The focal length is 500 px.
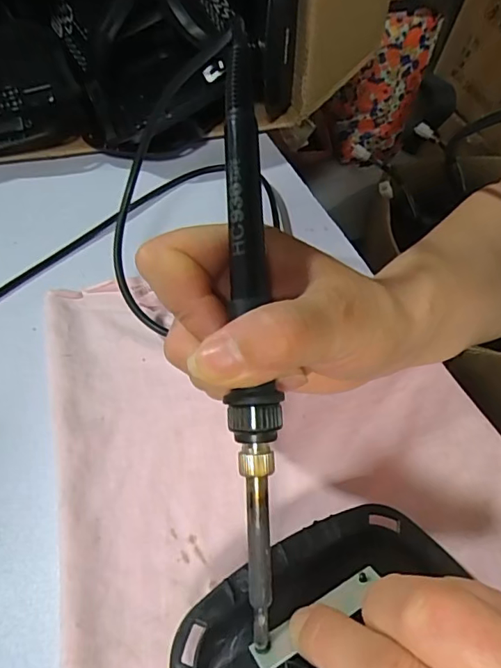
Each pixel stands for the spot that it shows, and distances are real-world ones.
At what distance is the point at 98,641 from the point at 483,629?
0.140 m

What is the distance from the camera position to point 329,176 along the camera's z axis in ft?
3.374

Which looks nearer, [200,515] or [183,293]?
[183,293]

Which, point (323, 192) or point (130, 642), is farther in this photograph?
point (323, 192)

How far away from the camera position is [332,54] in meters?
0.478

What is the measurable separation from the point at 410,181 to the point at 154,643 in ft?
2.996

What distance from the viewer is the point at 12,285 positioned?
0.335m

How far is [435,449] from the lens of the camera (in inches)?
9.70

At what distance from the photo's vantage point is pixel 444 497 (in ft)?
0.761

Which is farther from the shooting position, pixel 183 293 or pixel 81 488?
pixel 81 488

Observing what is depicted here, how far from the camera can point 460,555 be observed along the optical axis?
0.711ft

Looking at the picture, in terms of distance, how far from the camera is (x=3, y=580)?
208mm

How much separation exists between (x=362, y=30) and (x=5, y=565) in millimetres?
556

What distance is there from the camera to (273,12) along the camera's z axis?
0.396 metres

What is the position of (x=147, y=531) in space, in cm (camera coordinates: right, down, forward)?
(-4.6, 8.8, 22.4)

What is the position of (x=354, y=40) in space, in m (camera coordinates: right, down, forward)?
(0.106, -0.299, 0.512)

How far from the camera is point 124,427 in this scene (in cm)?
26.1

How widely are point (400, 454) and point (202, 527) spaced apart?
4.01 inches

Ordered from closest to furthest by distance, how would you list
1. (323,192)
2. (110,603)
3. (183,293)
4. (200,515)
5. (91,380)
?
1. (183,293)
2. (110,603)
3. (200,515)
4. (91,380)
5. (323,192)

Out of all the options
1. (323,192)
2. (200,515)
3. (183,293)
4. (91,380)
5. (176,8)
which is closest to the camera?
(183,293)

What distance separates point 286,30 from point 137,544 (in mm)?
407

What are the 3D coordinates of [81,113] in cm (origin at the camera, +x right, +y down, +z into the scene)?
(-15.3, -19.9, 45.5)

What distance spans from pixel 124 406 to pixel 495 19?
4.495 feet
